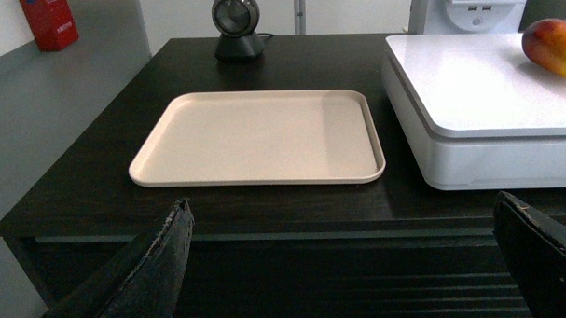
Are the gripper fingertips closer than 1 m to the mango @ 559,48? yep
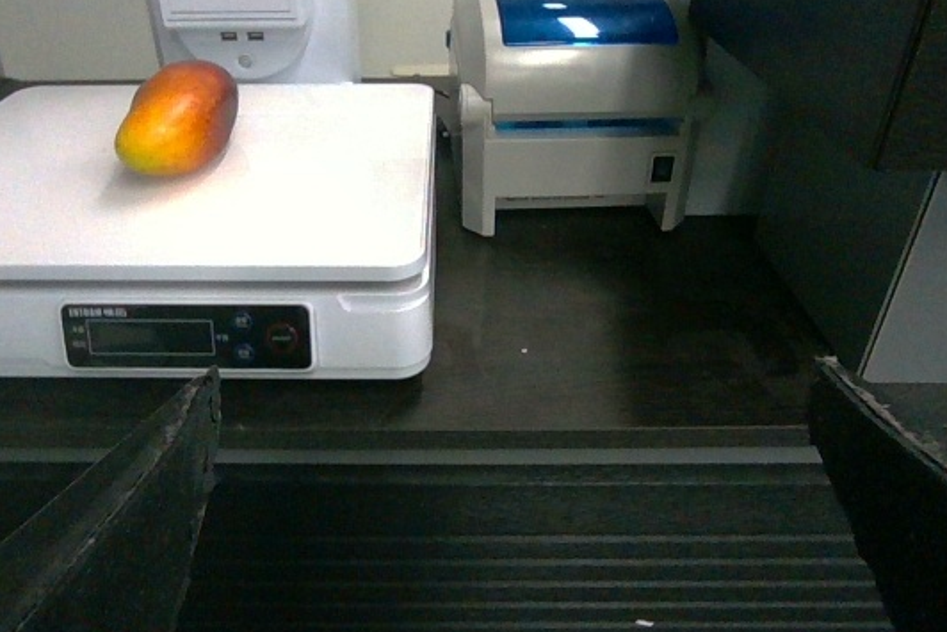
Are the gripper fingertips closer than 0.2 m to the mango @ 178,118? nope
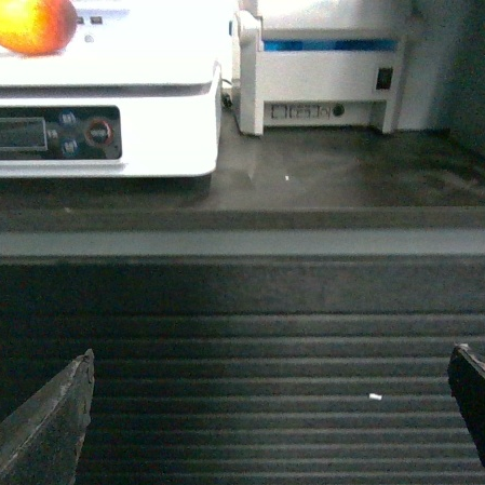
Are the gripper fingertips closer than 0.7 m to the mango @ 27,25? yep
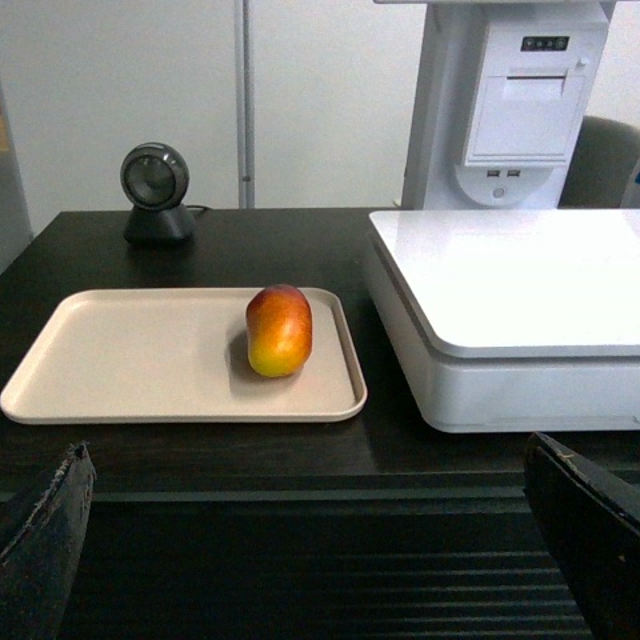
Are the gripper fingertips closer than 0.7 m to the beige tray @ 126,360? yep
